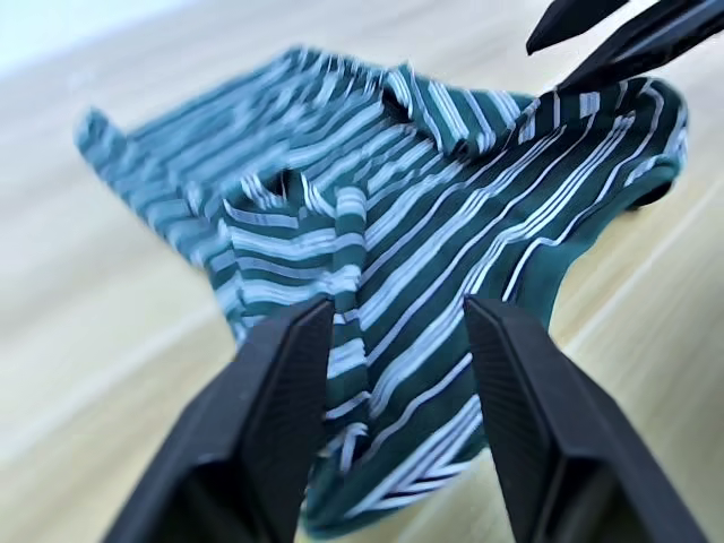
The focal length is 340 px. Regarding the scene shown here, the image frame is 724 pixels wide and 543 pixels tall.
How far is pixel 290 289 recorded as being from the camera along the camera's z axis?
0.17 meters

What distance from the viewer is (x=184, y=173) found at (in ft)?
0.83

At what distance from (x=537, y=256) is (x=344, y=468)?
0.422 feet

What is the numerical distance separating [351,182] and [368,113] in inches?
3.41

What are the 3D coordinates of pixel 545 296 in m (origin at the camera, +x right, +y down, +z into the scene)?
(0.080, 0.004, 0.158)

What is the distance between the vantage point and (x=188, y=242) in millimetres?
203

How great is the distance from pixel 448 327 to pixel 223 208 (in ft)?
0.51

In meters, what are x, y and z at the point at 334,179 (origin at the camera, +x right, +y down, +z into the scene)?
(-0.025, -0.073, 0.227)

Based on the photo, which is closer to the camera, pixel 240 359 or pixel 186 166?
pixel 240 359

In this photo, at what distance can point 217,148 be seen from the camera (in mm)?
271

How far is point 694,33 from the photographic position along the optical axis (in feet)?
0.42

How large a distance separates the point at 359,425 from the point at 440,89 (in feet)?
0.79

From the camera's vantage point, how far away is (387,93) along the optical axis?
0.910 feet

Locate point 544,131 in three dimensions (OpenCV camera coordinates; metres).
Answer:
(0.114, -0.104, 0.227)

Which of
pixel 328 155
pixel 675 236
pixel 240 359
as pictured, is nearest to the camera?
pixel 240 359

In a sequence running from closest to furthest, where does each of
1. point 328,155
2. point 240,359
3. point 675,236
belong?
point 240,359 < point 675,236 < point 328,155

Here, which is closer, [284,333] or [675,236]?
[284,333]

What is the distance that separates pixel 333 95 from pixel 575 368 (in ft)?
1.00

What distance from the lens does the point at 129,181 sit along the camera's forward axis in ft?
0.83

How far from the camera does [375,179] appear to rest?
22.4cm

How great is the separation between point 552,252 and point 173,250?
8.33 inches

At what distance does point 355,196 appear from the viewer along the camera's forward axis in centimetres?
20.5

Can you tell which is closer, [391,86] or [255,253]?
[255,253]
